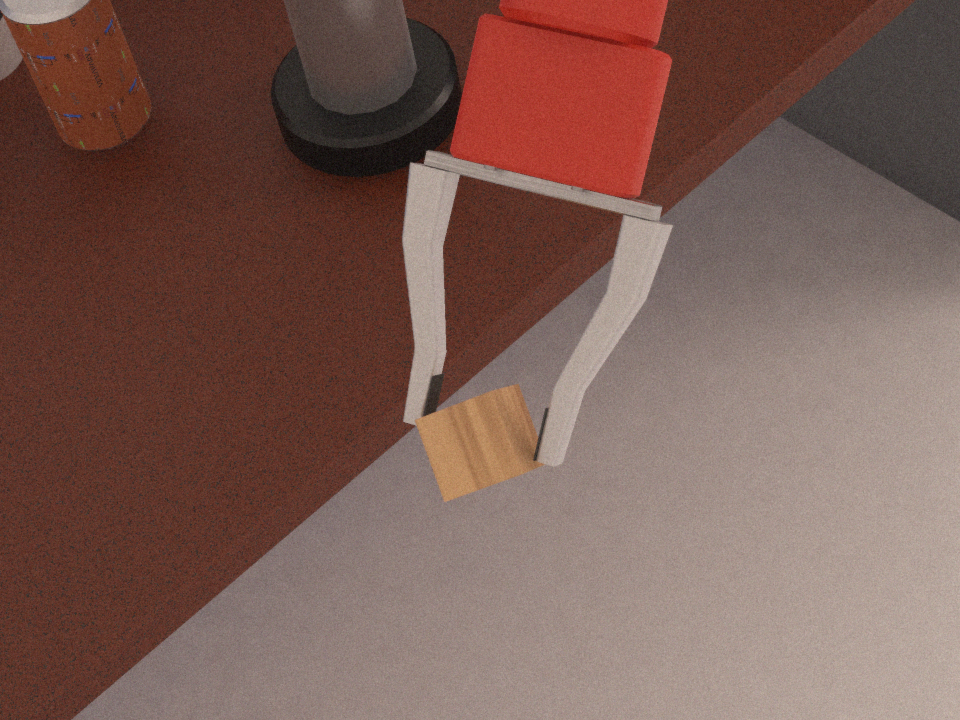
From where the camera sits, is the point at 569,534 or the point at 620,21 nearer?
the point at 620,21

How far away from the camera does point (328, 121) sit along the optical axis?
42.08 inches

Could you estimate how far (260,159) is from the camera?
110.6cm

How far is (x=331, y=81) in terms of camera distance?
105.0 centimetres

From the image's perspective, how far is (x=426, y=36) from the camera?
1.104 m

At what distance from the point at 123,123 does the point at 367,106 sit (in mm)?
175

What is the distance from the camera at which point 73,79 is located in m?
1.073

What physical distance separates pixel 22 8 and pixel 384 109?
0.766ft

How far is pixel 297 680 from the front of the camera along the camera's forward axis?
1.555 m

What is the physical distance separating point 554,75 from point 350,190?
0.500 metres

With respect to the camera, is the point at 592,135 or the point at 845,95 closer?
the point at 592,135

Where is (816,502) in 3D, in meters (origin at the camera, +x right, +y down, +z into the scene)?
(0.322, 0.136, 1.596)

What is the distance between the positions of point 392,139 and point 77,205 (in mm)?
219

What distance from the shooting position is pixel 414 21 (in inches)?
43.89

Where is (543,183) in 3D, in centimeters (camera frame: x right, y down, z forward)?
(2.3, -6.4, 60.3)

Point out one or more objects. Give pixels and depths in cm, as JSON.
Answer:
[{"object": "block", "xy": [479, 441], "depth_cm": 60.8}]

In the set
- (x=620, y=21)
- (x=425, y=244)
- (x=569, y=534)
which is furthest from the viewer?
(x=569, y=534)

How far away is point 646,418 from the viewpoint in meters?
1.679
